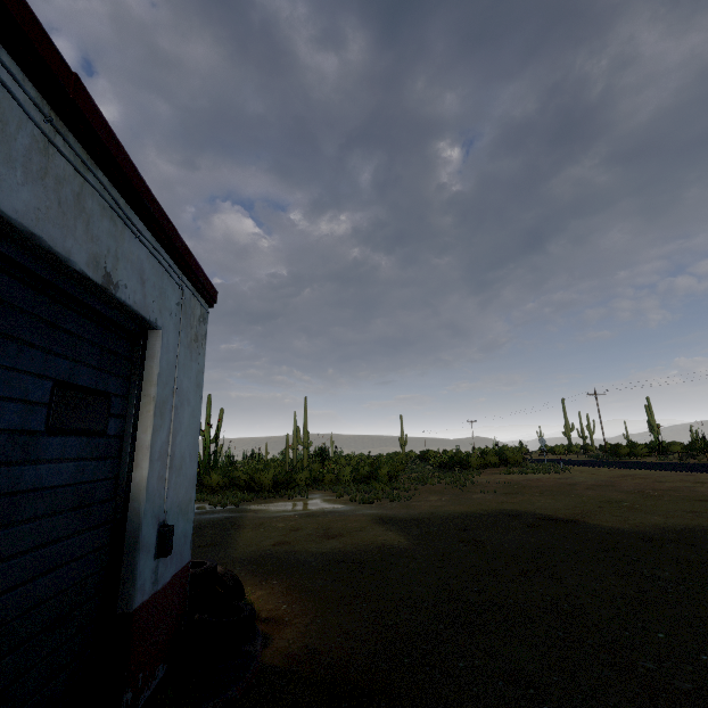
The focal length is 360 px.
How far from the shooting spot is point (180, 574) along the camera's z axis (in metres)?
3.97

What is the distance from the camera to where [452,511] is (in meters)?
13.4

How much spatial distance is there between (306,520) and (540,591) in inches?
349

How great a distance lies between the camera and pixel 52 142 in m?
2.08

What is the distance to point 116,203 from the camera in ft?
8.97

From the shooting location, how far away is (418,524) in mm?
11320

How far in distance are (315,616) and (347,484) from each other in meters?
22.8

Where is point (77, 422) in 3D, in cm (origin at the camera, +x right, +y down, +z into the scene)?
(-193, 48, 256)

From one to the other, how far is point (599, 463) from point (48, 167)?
40636mm

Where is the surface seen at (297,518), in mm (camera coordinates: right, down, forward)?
(-2081, 6065, 13480)

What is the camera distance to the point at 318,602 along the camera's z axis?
17.9 ft

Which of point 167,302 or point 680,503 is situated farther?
point 680,503

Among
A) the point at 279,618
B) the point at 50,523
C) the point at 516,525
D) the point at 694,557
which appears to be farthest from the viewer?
the point at 516,525

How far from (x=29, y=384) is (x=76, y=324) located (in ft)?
1.87

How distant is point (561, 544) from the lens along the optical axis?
831cm

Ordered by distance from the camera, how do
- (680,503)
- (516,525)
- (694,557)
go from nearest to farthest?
(694,557) → (516,525) → (680,503)

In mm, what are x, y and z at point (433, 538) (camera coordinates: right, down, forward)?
(2029, 4740, 9349)

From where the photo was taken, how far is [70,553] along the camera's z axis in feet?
8.12

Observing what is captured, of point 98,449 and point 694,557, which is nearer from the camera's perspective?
point 98,449

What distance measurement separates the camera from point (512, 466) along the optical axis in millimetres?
31155

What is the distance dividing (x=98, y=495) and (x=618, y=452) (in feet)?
160

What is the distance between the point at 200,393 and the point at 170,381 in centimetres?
99

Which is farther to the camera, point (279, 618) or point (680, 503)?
point (680, 503)
